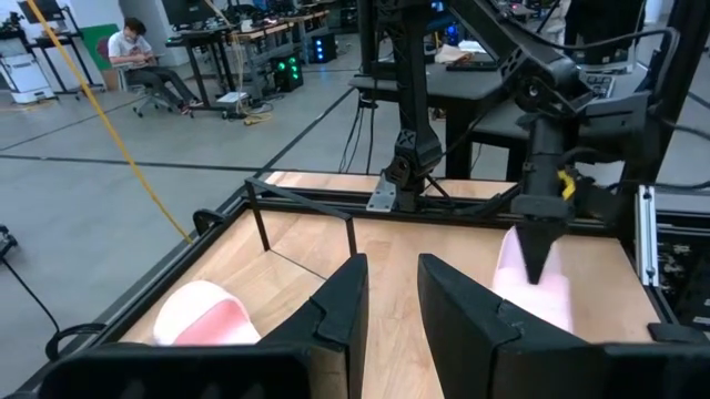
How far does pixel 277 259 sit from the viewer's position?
57.8 centimetres

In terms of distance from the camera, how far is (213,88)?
4962 mm

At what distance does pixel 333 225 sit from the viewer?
0.72 metres

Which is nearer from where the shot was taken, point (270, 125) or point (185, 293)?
point (185, 293)

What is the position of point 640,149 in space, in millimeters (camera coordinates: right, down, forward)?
(296, -57, 371)

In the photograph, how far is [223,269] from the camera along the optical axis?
63.7 centimetres

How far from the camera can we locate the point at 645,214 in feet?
1.79

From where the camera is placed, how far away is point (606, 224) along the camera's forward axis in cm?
61.9

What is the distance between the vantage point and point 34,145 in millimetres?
4044

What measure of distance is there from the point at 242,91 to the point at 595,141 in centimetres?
488.0

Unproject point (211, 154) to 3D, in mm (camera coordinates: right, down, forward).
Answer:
(-1404, -468, 3429)

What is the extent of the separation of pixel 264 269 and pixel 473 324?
0.53 meters

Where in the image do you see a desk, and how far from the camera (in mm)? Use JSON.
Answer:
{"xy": [194, 40], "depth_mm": 4112}

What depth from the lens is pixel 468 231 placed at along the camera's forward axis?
0.67 metres

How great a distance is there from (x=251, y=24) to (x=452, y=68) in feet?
14.20

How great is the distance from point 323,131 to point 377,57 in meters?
2.58

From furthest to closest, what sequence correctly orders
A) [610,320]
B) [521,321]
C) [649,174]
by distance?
[649,174]
[610,320]
[521,321]

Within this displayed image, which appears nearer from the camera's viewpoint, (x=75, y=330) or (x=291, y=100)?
(x=75, y=330)
